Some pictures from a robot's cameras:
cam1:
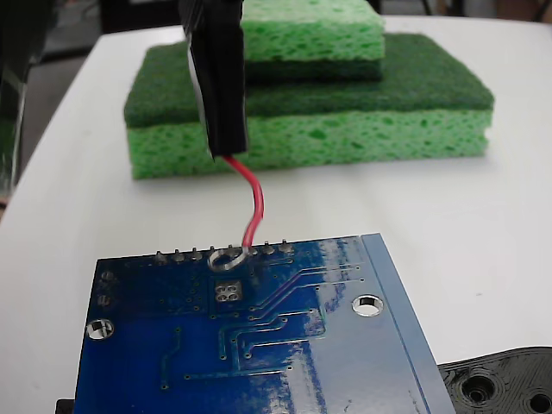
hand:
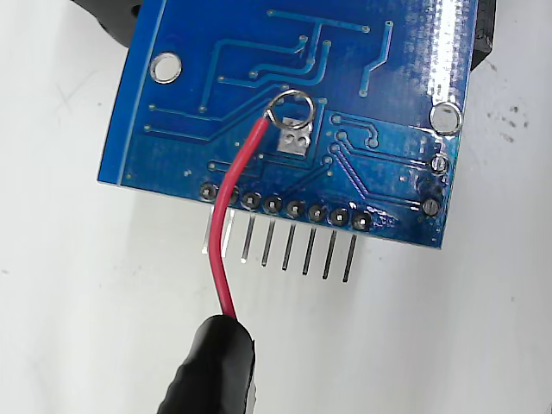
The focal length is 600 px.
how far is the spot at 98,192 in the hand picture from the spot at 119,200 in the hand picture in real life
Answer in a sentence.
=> The real-world distance between the spot at 119,200 in the hand picture and the spot at 98,192 in the hand picture is approximately 10 mm.
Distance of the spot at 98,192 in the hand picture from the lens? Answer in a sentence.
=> The image puts the spot at 98,192 in the hand picture at a depth of 234 mm.
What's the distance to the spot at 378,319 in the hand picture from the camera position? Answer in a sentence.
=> Looking through the camera, the spot at 378,319 in the hand picture is about 223 mm away.
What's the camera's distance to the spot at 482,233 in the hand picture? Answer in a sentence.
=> In camera coordinates, the spot at 482,233 in the hand picture has a depth of 222 mm.
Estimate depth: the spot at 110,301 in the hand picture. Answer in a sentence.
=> The spot at 110,301 in the hand picture appears at a camera distance of 231 mm.
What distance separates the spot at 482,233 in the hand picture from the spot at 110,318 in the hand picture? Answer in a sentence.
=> The distance from the spot at 482,233 in the hand picture to the spot at 110,318 in the hand picture is 153 mm.
